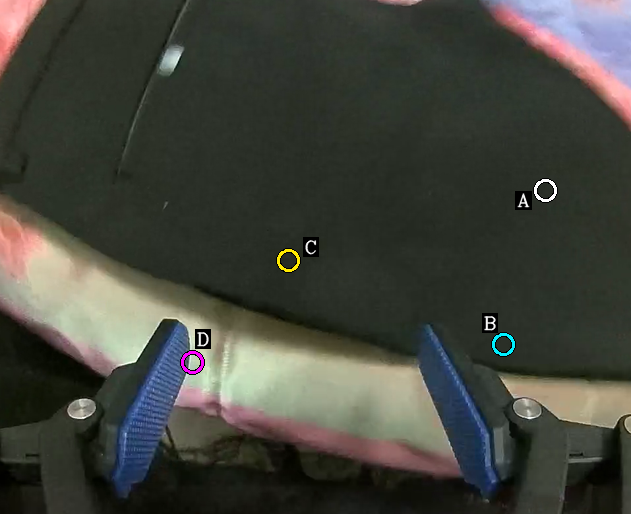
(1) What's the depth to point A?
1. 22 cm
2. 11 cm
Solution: 1. 22 cm
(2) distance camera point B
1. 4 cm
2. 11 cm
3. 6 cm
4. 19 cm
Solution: 4. 19 cm
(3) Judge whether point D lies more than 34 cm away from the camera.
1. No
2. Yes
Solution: 1. No
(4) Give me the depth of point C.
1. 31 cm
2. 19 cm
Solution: 2. 19 cm
